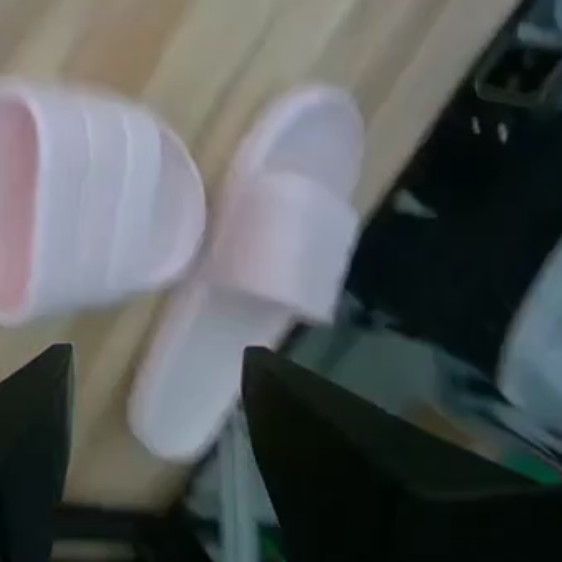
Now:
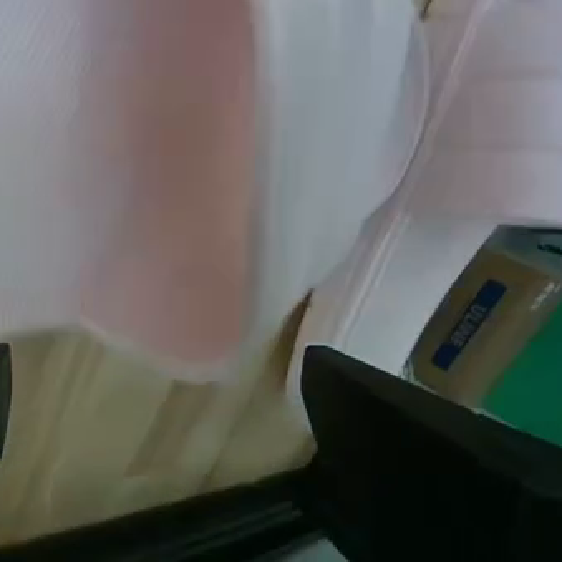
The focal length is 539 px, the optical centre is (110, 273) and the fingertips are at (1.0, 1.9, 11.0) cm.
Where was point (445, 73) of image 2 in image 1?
[227, 198]
